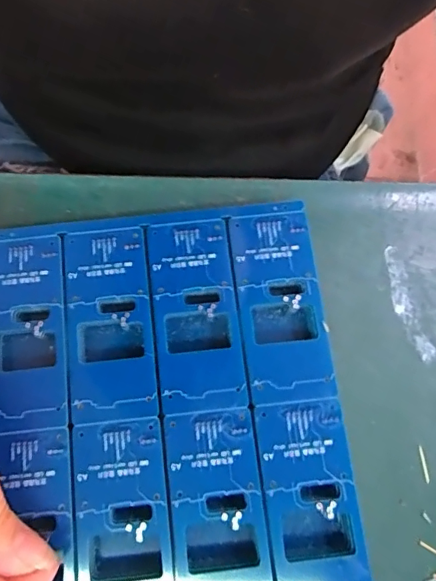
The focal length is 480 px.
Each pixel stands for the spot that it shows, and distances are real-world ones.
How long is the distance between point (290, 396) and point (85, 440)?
9.3 centimetres

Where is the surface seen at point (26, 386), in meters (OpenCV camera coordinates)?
(-0.087, 0.043, 0.215)

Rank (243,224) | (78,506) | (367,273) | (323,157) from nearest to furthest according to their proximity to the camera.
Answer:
1. (78,506)
2. (243,224)
3. (367,273)
4. (323,157)

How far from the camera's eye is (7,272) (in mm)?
223

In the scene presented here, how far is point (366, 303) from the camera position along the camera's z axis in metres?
0.257

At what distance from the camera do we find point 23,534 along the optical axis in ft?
0.612

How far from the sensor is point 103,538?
207 mm

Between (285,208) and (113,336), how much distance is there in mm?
107

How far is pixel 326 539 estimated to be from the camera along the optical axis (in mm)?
230

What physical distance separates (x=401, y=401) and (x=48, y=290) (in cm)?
17.9

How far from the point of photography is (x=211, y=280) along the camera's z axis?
232 mm

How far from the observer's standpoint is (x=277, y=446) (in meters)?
0.220

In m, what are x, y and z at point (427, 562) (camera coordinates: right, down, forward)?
(0.092, 0.120, 0.236)

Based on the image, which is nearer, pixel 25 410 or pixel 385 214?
pixel 25 410

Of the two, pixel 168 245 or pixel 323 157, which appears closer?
pixel 168 245

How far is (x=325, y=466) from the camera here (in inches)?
8.69

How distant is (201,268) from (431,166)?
1.053 meters

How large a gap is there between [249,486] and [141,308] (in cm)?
9.0

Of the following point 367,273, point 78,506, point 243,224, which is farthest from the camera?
point 367,273

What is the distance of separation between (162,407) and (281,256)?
9.0cm

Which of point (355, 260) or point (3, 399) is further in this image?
point (355, 260)

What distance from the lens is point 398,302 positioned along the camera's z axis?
0.257 m

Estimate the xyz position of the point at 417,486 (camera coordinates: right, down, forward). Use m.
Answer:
(0.091, 0.089, 0.241)
